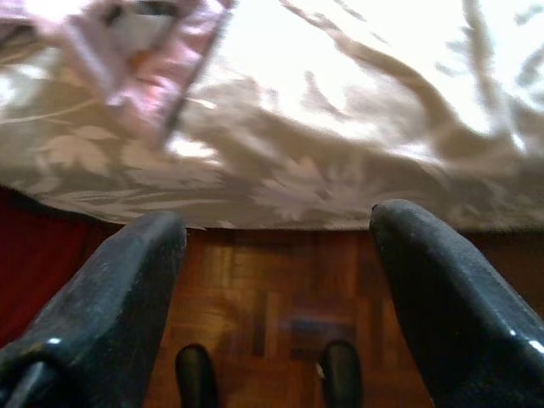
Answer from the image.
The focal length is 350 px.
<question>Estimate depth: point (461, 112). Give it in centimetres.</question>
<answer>approx. 30.9 centimetres</answer>
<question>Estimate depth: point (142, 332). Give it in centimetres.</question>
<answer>approx. 7.0 centimetres</answer>
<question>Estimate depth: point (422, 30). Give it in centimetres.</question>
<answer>approx. 31.4 centimetres</answer>
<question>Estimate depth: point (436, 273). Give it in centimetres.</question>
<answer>approx. 6.8 centimetres</answer>
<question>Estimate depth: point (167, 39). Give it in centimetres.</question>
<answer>approx. 30.5 centimetres</answer>
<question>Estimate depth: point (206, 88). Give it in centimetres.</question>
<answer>approx. 33.2 centimetres</answer>
